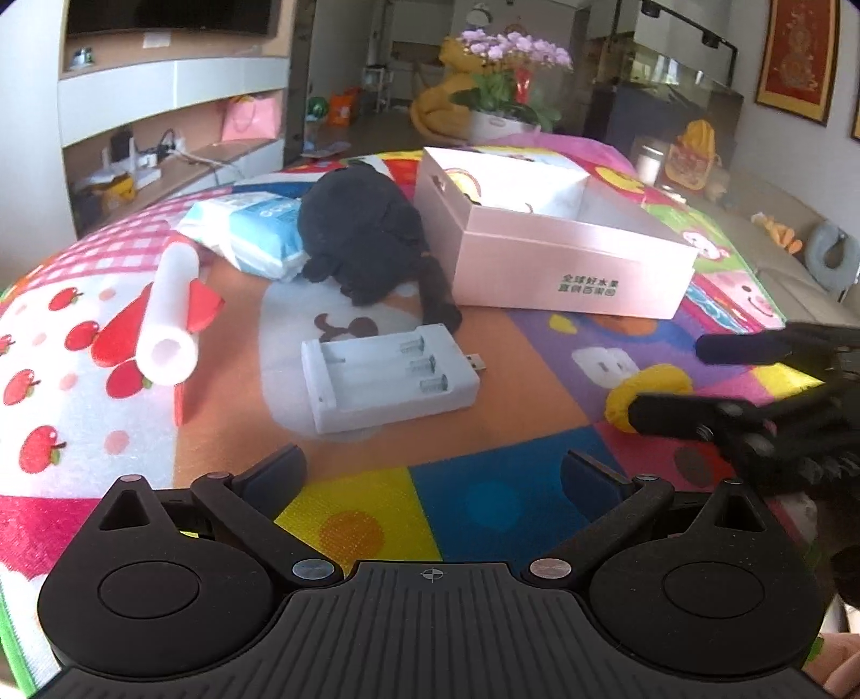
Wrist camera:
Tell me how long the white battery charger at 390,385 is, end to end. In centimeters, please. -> About 7.7 cm
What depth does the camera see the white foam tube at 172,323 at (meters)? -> About 0.140 m
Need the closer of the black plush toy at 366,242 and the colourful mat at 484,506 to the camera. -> The colourful mat
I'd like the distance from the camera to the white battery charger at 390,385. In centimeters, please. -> About 18.1 cm
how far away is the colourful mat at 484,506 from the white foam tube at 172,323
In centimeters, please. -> About 14.7 cm
